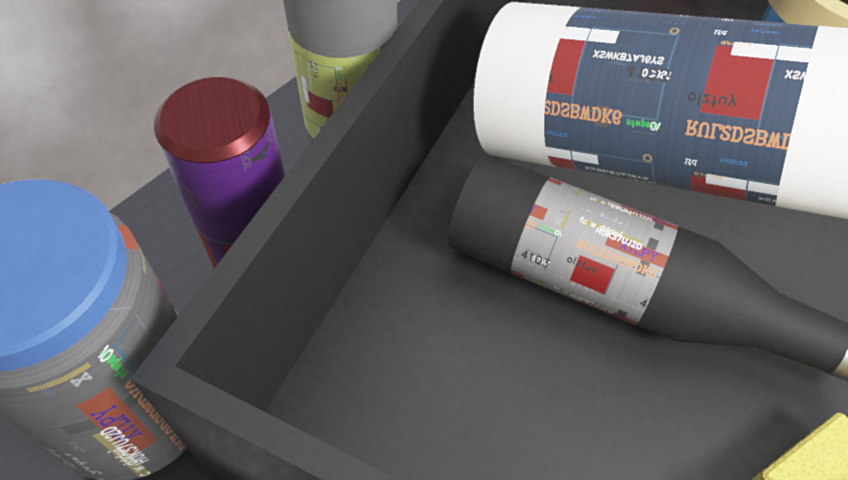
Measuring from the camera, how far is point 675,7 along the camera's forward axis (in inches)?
22.72

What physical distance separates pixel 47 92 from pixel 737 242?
2.067ft

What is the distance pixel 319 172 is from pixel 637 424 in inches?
8.50

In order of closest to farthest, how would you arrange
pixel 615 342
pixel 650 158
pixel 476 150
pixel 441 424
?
pixel 650 158 < pixel 441 424 < pixel 615 342 < pixel 476 150

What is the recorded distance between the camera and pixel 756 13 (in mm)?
575

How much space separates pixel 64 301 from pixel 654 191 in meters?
0.36

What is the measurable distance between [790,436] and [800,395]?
2.6 centimetres

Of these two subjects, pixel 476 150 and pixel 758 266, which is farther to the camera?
pixel 476 150

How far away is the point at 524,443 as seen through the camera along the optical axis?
0.38 m

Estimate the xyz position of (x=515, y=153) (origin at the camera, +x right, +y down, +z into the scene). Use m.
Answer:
(0.051, -0.049, 0.405)

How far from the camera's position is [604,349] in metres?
0.41

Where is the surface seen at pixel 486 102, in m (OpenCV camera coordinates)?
(0.033, -0.074, 0.386)

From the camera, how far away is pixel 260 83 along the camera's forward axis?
3.064ft

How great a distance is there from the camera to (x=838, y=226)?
46.2cm

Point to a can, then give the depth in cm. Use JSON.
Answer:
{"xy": [220, 156], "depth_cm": 32.0}

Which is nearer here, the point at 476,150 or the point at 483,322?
the point at 483,322

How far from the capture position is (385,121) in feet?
1.27

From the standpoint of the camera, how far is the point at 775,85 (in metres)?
0.32
